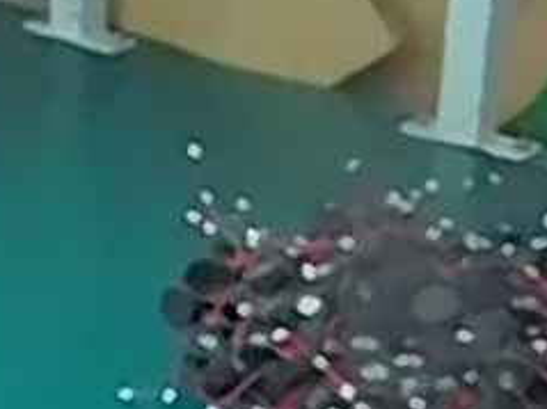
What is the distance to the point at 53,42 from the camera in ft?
3.983

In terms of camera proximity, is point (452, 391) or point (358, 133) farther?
point (358, 133)

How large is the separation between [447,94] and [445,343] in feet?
1.126

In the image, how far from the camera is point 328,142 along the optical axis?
1.025 metres

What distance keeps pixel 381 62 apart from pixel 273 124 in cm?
8.2

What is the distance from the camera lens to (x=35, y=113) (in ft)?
3.835

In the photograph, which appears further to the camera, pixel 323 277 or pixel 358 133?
pixel 358 133

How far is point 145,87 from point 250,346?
1.612 feet

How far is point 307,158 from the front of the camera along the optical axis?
101.2cm

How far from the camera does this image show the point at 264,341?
711 mm

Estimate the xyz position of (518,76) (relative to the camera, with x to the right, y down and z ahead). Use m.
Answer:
(0.195, -0.102, 1.304)

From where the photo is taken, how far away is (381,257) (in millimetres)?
794

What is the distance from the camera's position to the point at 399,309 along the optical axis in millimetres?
734

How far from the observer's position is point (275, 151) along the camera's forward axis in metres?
1.038

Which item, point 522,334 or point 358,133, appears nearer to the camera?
point 522,334

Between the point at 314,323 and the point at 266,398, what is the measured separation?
0.040 meters

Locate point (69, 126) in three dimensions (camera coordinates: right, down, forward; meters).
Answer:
(-0.144, -0.055, 1.154)

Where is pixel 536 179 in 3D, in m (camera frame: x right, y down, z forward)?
(0.162, -0.015, 1.004)

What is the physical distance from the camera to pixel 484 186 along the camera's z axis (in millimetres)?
951

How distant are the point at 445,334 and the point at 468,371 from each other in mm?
19

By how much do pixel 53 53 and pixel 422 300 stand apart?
551 mm
